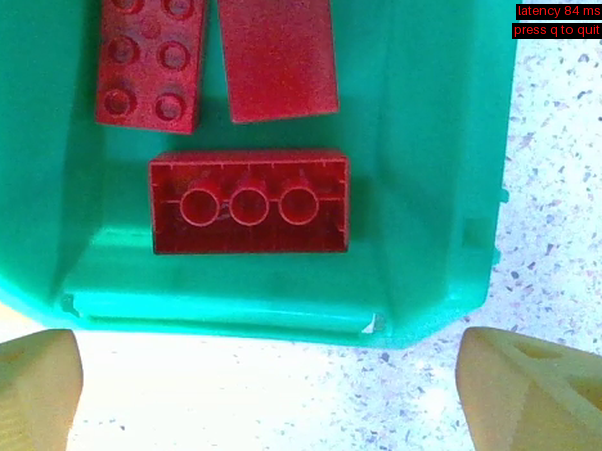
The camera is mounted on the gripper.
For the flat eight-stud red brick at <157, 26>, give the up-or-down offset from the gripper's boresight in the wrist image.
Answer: 4.3 centimeters up
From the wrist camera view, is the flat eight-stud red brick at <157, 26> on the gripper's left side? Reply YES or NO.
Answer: YES
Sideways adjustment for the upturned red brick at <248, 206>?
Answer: 0.5 centimeters to the left
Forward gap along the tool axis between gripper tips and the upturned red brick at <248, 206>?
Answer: 7.4 centimeters
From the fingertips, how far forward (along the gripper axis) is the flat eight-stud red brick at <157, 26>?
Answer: 8.8 centimeters
